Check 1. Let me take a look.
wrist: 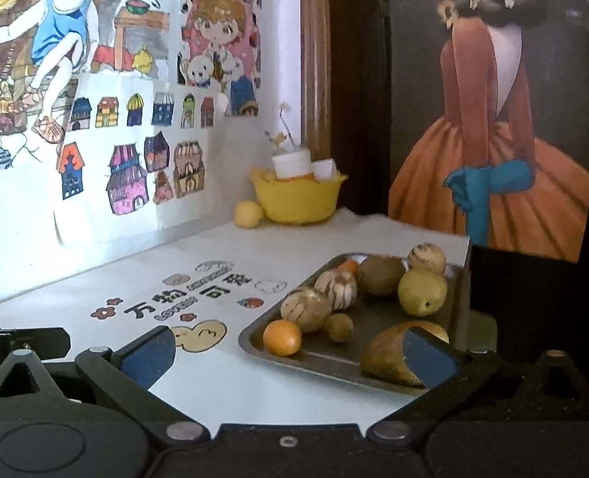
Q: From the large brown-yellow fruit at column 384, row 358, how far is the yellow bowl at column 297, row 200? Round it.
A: 48 cm
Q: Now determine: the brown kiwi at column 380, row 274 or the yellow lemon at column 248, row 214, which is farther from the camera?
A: The yellow lemon
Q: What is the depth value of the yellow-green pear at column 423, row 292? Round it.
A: 35 cm
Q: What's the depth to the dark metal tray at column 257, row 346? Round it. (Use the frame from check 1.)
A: 32 cm
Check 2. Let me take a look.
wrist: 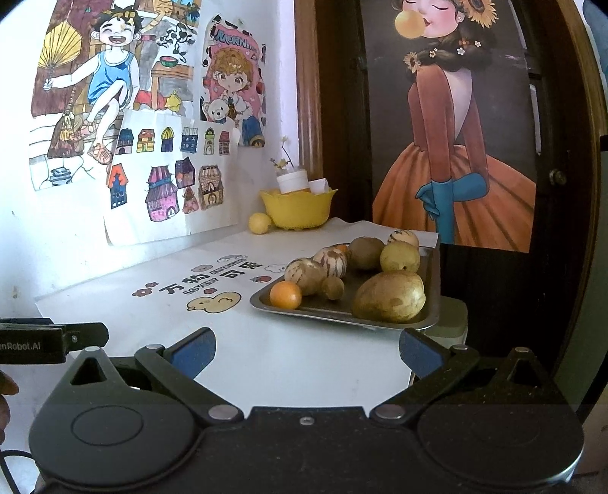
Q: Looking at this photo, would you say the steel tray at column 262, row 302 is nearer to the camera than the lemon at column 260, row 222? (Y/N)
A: Y
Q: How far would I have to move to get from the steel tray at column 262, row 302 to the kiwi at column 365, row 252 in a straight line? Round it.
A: 18 cm
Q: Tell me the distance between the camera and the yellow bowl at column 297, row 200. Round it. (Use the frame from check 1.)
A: 70 cm
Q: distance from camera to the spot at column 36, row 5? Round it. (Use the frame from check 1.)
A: 30 cm
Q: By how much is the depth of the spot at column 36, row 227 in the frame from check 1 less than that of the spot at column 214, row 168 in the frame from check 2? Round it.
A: 24 cm
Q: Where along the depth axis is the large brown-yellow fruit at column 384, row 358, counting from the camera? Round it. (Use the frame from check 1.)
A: 25 cm
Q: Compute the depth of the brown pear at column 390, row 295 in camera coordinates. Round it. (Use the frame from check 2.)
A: 24 cm
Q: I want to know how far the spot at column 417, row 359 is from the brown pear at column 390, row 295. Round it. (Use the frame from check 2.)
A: 15 cm
